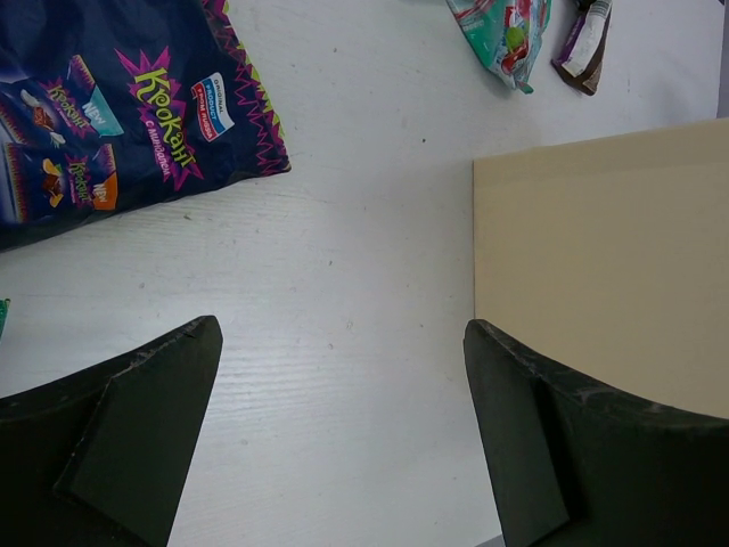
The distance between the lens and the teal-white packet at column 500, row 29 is 33 centimetres.
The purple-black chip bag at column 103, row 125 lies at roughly 18 centimetres from the camera.
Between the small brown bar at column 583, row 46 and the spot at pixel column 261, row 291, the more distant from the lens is the small brown bar at column 583, row 46.
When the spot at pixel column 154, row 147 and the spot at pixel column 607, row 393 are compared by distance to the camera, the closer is the spot at pixel column 607, row 393.
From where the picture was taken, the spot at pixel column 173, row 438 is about 11 centimetres away.
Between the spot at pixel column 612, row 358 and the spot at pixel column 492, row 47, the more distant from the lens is the spot at pixel column 492, row 47.
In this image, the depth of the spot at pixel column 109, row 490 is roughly 9 centimetres.
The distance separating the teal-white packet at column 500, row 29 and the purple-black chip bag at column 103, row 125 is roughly 29 centimetres.
